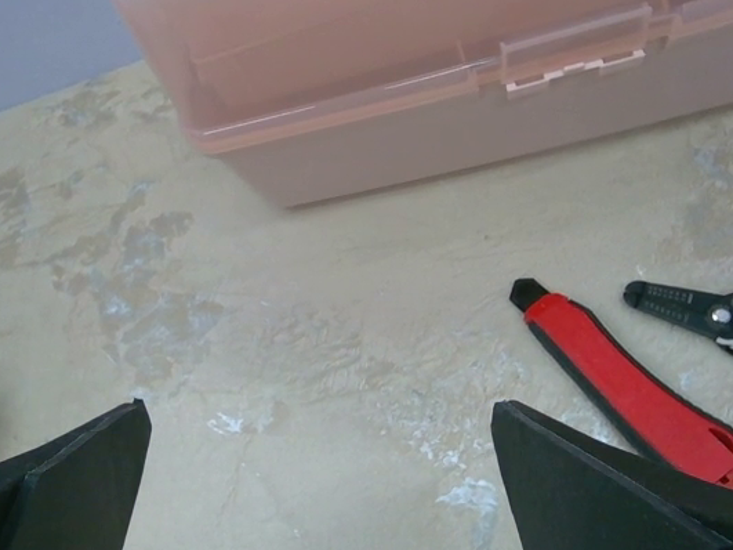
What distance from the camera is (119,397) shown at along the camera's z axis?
1.355ft

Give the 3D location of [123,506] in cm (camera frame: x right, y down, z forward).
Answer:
(-5.0, 4.8, 12.1)

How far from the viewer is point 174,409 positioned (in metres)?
0.40

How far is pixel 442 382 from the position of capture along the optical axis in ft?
1.21

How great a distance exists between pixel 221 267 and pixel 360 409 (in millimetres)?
148

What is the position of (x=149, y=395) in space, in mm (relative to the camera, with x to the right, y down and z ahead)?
(-151, 84, 408)

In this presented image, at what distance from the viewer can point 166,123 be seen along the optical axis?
0.50 meters

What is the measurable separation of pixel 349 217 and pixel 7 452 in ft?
0.98

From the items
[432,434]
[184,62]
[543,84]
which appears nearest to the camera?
[184,62]

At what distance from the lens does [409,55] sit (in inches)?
12.18

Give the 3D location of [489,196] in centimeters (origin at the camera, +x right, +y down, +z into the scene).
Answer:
(8.2, -5.3, 40.8)

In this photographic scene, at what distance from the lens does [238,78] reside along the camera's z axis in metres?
0.30

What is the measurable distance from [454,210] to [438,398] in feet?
0.41

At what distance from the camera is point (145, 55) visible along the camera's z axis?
28.7 cm

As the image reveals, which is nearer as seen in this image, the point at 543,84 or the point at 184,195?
the point at 543,84

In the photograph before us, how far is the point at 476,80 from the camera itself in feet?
1.01

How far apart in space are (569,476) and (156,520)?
342 mm

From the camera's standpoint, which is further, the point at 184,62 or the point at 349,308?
the point at 349,308

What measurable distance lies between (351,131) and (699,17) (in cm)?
18.0

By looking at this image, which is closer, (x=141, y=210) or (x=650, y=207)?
(x=650, y=207)

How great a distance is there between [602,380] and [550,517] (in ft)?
0.79

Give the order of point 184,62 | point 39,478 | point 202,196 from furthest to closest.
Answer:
point 202,196 > point 184,62 > point 39,478

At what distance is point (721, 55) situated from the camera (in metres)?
0.33
